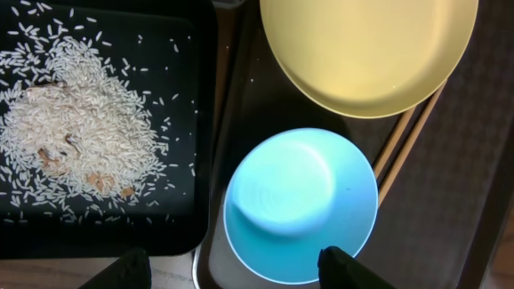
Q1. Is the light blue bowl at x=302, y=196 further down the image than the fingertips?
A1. No.

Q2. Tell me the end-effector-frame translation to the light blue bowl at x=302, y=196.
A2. Measured from the fingertips in the gripper's own frame, the light blue bowl at x=302, y=196 lies 6.4 centimeters right, 7.1 centimeters down and 14.9 centimeters forward.

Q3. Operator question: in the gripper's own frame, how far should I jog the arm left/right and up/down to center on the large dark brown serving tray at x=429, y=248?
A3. It's 20.2 centimeters right and 13.8 centimeters down in the gripper's frame.

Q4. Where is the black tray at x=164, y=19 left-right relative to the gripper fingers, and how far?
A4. It comes to 5.2 centimeters left.

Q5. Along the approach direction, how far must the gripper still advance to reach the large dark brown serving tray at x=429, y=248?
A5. About 15.4 centimeters, forward only.

